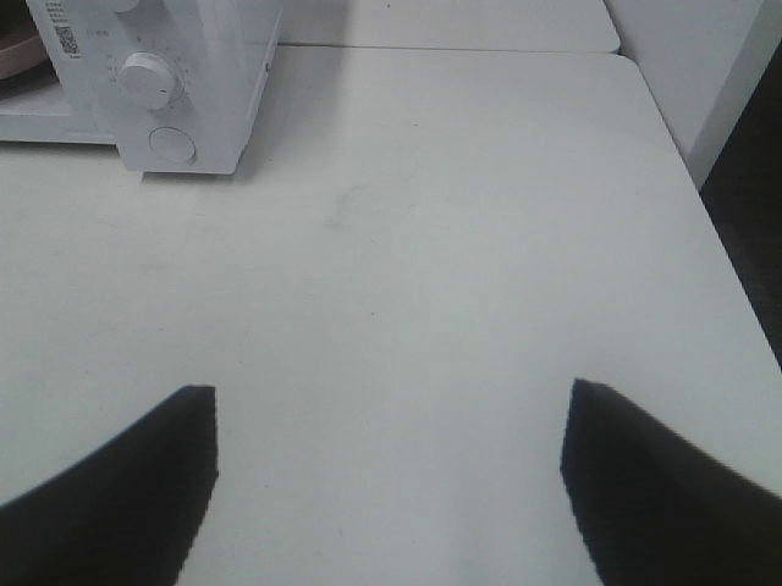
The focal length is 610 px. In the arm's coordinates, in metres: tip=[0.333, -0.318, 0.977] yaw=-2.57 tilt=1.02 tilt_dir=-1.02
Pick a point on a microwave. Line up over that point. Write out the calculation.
Microwave: at (153, 78)
Where the gripper would land: below the picture
Error right in the picture ≈ -0.156 m
Error up in the picture ≈ 0.324 m
Picture right, in the arm's axes = (cos(yaw), sin(yaw)) = (cos(-2.57), sin(-2.57)) = (-0.841, -0.541)
Picture up, in the arm's axes = (-sin(yaw), cos(yaw)) = (0.541, -0.841)
Move = error right * picture right + error up * picture up = -0.156 * (-0.841, -0.541) + 0.324 * (0.541, -0.841) = (0.306, -0.188) m
New position = tip + move = (0.333, -0.318) + (0.306, -0.188) = (0.639, -0.506) m
Length of the move = sqrt(0.306^2 + (-0.188)^2) = 0.359 m
Already lined up (within 0.02 m)? 0.359 >= 0.02, so no
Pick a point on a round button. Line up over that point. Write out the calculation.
Round button: at (172, 143)
Where the gripper would land: below the picture
Error right in the picture ≈ -0.161 m
Error up in the picture ≈ 0.335 m
Picture right, in the arm's axes = (cos(yaw), sin(yaw)) = (cos(-2.57), sin(-2.57)) = (-0.841, -0.541)
Picture up, in the arm's axes = (-sin(yaw), cos(yaw)) = (0.541, -0.841)
Move = error right * picture right + error up * picture up = -0.161 * (-0.841, -0.541) + 0.335 * (0.541, -0.841) = (0.317, -0.195) m
New position = tip + move = (0.333, -0.318) + (0.317, -0.195) = (0.650, -0.513) m
Length of the move = sqrt(0.317^2 + (-0.195)^2) = 0.372 m
Already lined up (within 0.02 m)? 0.372 >= 0.02, so no
